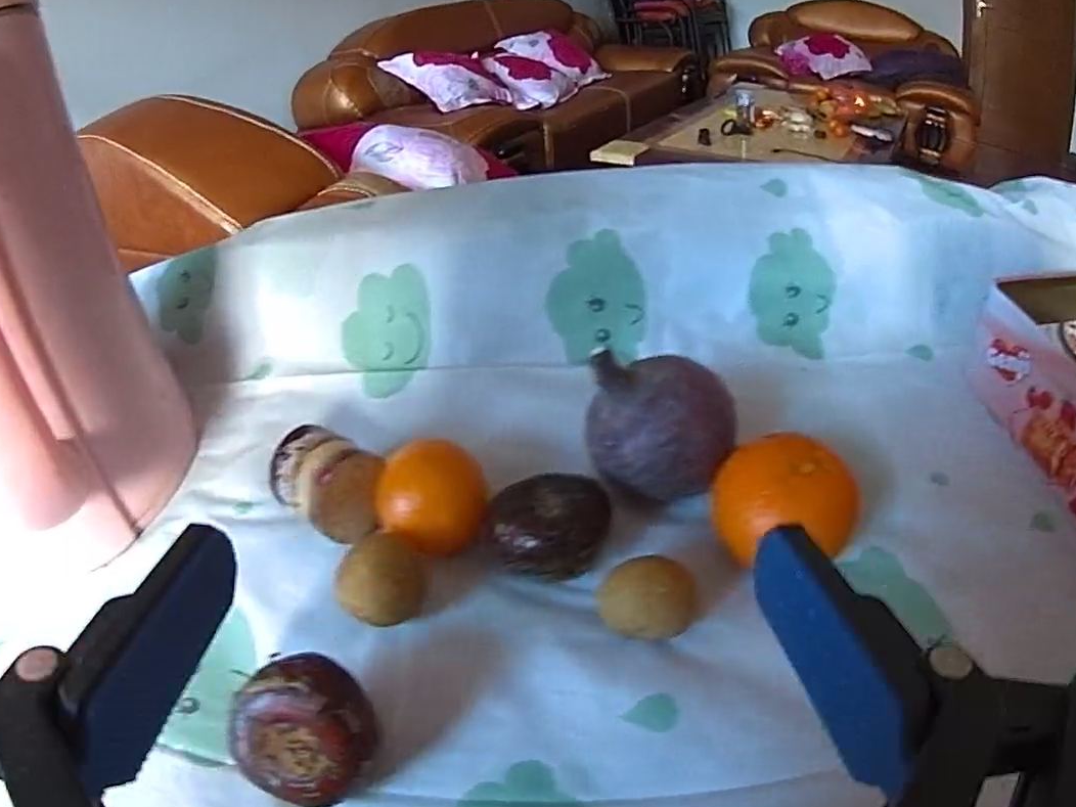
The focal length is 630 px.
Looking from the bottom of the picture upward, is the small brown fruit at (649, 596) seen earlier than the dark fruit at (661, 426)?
Yes

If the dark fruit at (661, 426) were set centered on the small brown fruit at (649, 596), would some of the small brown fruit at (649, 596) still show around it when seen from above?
No

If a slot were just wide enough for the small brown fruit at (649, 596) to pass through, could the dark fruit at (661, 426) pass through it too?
No

